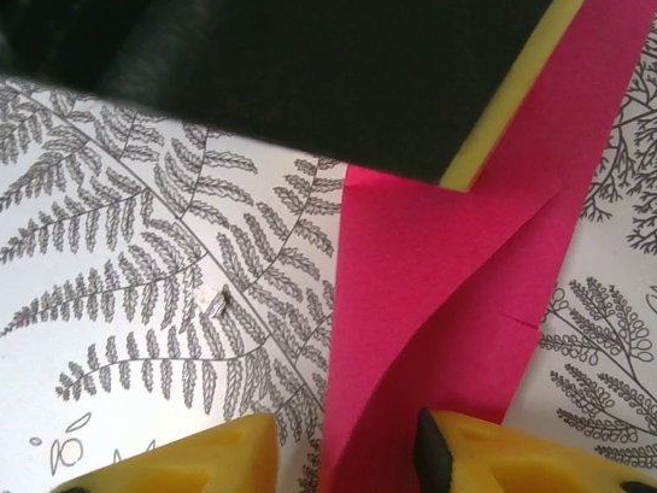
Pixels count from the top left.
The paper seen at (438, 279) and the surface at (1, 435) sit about 110 mm from each other.
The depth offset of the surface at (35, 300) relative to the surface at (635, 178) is 23 mm.
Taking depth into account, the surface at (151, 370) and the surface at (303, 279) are 42 mm apart.
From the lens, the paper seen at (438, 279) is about 95 mm away.
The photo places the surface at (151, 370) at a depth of 110 mm.
